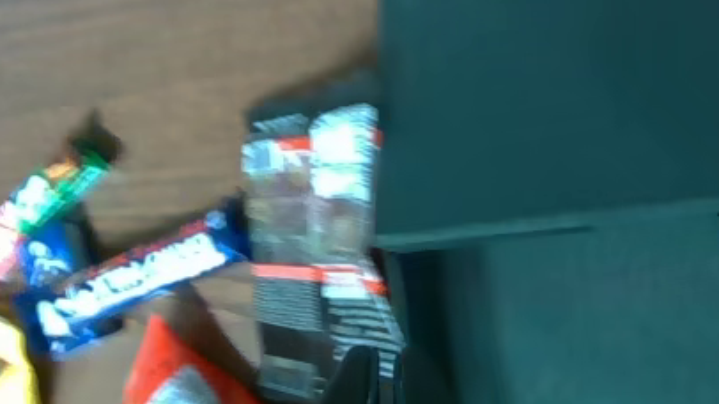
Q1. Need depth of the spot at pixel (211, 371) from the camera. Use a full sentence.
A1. The camera is separated from the spot at pixel (211, 371) by 330 mm.

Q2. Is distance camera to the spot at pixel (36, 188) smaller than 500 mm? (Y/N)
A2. Y.

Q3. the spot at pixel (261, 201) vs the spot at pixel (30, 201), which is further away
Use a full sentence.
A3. Of the two, the spot at pixel (261, 201) and the spot at pixel (30, 201), the farther is the spot at pixel (30, 201).

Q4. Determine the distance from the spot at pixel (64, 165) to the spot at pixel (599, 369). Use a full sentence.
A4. The spot at pixel (599, 369) lies at a distance from the spot at pixel (64, 165) of about 320 mm.

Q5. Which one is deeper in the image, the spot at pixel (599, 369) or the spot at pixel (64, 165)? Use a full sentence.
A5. Seen from the camera, of the spot at pixel (64, 165) and the spot at pixel (599, 369) the further one is the spot at pixel (64, 165).

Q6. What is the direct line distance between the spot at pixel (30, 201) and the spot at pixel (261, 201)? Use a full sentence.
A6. distance from the spot at pixel (30, 201) to the spot at pixel (261, 201) is roughly 160 mm

